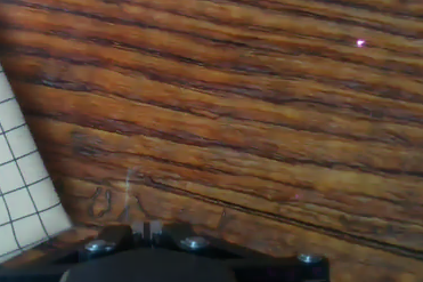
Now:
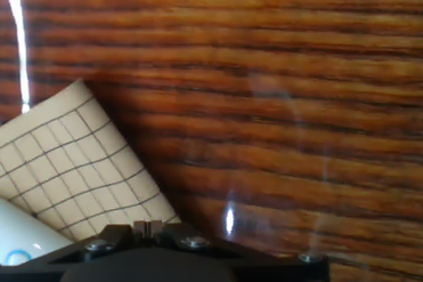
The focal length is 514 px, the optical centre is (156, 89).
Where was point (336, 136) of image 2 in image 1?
[182, 66]
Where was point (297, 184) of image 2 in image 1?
[143, 109]
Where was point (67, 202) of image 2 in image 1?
out of view
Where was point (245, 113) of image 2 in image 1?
[107, 38]
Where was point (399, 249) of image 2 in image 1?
[223, 177]
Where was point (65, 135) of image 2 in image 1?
out of view
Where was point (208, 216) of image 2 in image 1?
[56, 140]
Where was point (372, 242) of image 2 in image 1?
[201, 170]
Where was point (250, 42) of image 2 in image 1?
out of view
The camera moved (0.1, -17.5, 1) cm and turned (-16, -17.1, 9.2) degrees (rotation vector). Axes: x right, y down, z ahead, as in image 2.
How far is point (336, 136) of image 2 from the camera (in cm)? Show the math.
Match in image 1: (182, 66)
Lens distortion: small
Corrected for the turn = (182, 66) rotated by (16, 17.1, -9.2) degrees = (332, -108)
Parallax in y = -108 - 136 = -244 px
Pixels from centre = -108 - 89 = -197 px
Depth = (focal length * move down - pixels from centre * move ahead) / parallax = (514 * (-17.5) - (-197) * 1) / (-244) = (-8995 - (-197)) / (-244) = -8798 / (-244) = 36.1 cm
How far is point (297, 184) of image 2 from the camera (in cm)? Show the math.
Match in image 1: (143, 109)
Lens distortion: small
Corrected for the turn = (143, 109) rotated by (16, 17.1, -9.2) degrees = (294, -51)
Parallax in y = -51 - 184 = -235 px
Pixels from centre = -51 - 89 = -140 px
Depth = (focal length * move down - pixels from centre * move ahead) / parallax = (514 * (-17.5) - (-140) * 1) / (-235) = (-8995 - (-140)) / (-235) = -8855 / (-235) = 37.7 cm
